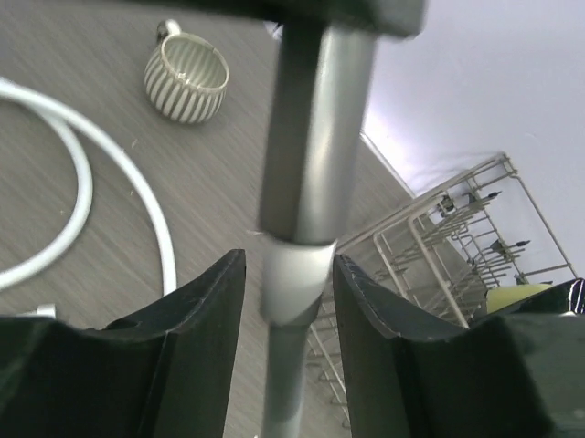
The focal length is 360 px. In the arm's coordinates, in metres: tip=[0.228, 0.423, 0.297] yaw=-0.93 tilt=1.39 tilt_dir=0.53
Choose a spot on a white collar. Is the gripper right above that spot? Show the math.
White collar: at (294, 278)
Where the gripper would land: (150, 346)
Error right in the image: about -0.015 m, after correcting for the viewing angle (in raw pixels, the point is right of the landing spot)
Error up in the image: about -0.019 m, after correcting for the viewing angle (in raw pixels, the point is above the landing spot)
Image right, in the arm's axes = (cos(yaw), sin(yaw)) = (cos(-0.93), sin(-0.93)) = (0.598, -0.802)
Image up, in the arm's axes = (-sin(yaw), cos(yaw)) = (0.802, 0.598)
Move = error right * image right + error up * image up = -0.015 * (0.598, -0.802) + (-0.019) * (0.802, 0.598) = (-0.024, 0.001) m
Goal = tip + move = (0.228, 0.423) + (-0.024, 0.001) = (0.204, 0.424) m
Length of the move = sqrt((-0.024)^2 + 0.001^2) = 0.024 m
Lined up (within 0.02 m)? 0.024 >= 0.02, so no
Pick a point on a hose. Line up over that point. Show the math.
Hose: at (82, 182)
Where the gripper would land: (150, 346)
Error right in the image: about -0.101 m
Error up in the image: about 0.154 m
Image right, in the arm's axes = (cos(yaw), sin(yaw)) = (cos(-0.93), sin(-0.93)) = (0.598, -0.802)
Image up, in the arm's axes = (-sin(yaw), cos(yaw)) = (0.802, 0.598)
Move = error right * image right + error up * image up = -0.101 * (0.598, -0.802) + 0.154 * (0.802, 0.598) = (0.063, 0.173) m
Goal = tip + move = (0.228, 0.423) + (0.063, 0.173) = (0.291, 0.596) m
Length of the move = sqrt(0.063^2 + 0.173^2) = 0.184 m
Lined up before moving (within 0.02 m)? 0.184 >= 0.02, so no
